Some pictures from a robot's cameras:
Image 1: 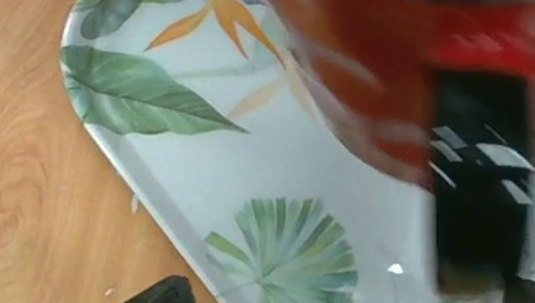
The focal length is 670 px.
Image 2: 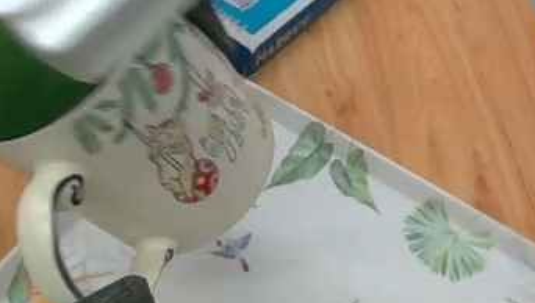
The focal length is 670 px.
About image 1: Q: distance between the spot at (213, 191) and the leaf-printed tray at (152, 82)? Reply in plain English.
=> That's roughly 5.1 centimetres.
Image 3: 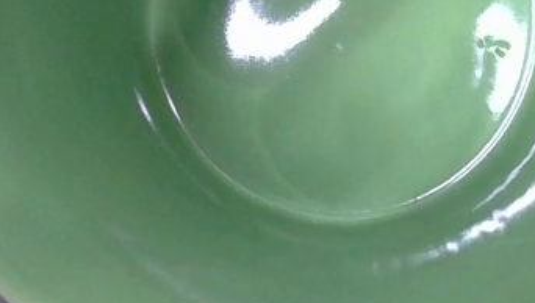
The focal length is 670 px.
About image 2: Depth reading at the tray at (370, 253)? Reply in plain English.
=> Roughly 48.6 centimetres.
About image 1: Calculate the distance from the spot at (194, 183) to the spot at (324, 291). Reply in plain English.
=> They're about 7.5 centimetres apart.
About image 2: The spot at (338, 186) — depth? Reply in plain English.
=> Depth: 51.9 centimetres.
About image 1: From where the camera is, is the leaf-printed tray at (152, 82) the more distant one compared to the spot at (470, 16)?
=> yes
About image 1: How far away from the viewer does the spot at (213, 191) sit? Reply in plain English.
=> 28.9 centimetres or so.
